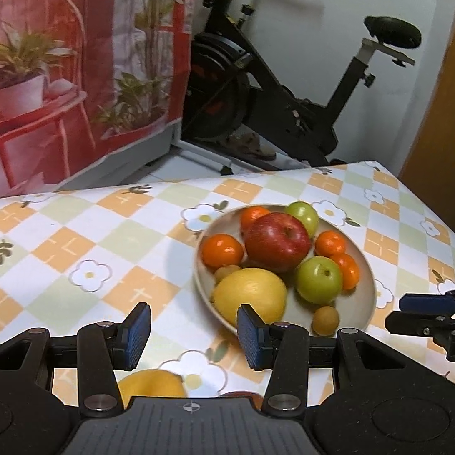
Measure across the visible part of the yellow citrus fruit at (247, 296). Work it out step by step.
Actual span ~ 6.4 cm
Opposite edges: (211, 299), (286, 293)
Span in the image = sqrt((286 - 211)**2 + (299 - 293)**2) = 75 px
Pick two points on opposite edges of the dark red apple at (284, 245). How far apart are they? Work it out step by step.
Actual span ~ 6.1 cm
Opposite edges: (252, 225), (304, 258)
Span in the image = sqrt((304 - 252)**2 + (258 - 225)**2) = 62 px
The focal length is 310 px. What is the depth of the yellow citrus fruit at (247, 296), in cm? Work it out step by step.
Depth = focal length * actual span / span in the image = 310 * 6.4 / 75 = 26.5 cm
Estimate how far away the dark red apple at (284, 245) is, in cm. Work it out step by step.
Depth = focal length * actual span / span in the image = 310 * 6.1 / 62 = 30.5 cm
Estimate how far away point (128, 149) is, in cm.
111.6
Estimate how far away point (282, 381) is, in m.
0.069
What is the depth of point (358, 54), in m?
0.836
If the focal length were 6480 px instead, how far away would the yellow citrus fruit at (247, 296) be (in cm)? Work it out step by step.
Depth = focal length * actual span / span in the image = 6480 * 6.4 / 75 = 553.0 cm
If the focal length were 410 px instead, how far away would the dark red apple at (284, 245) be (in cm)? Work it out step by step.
Depth = focal length * actual span / span in the image = 410 * 6.1 / 62 = 40.3 cm
